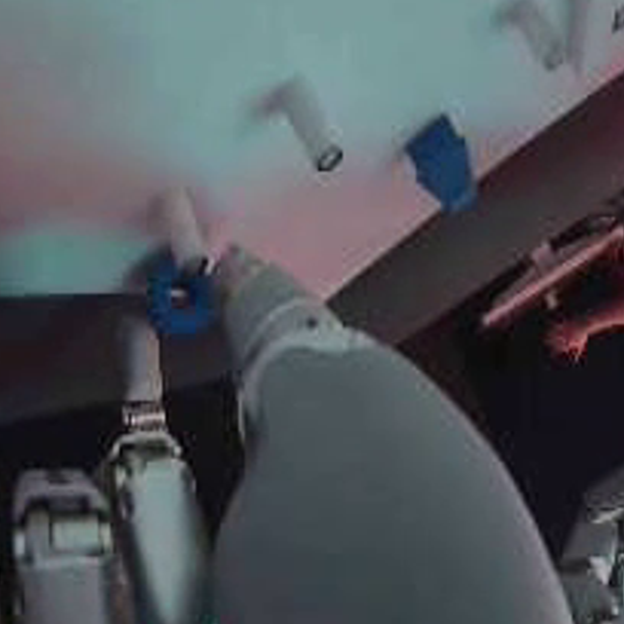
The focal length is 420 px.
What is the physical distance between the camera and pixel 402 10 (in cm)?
9.8

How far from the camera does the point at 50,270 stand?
0.102 meters

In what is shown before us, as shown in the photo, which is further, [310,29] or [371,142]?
[371,142]

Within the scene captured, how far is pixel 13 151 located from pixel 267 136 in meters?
0.065

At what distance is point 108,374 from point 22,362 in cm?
5.7

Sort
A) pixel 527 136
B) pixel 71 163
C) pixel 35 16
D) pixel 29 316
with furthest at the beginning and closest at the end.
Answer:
pixel 527 136 > pixel 29 316 > pixel 71 163 > pixel 35 16

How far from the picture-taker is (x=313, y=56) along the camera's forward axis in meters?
0.098

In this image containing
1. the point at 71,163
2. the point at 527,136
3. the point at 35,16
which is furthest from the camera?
the point at 527,136

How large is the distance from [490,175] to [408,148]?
0.095m

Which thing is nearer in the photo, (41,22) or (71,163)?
(41,22)

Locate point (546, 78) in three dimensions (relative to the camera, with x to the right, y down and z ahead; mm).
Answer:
(98, -81, 158)

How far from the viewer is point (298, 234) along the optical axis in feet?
0.560

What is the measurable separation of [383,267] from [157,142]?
19.4cm

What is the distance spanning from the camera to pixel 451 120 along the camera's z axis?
0.514ft

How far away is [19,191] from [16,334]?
0.192ft

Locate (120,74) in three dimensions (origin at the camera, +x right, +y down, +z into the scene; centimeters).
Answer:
(-3.5, -3.9, 7.3)

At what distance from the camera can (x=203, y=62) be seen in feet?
0.269

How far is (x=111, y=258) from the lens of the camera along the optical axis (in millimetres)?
115

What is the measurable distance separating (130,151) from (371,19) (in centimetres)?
6.2

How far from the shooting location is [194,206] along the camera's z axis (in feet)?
0.394

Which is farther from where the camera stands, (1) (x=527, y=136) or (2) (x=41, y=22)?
(1) (x=527, y=136)

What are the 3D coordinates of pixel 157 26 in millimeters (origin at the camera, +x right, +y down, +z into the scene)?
(-26, -44, 69)

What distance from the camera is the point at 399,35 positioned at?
0.105 metres
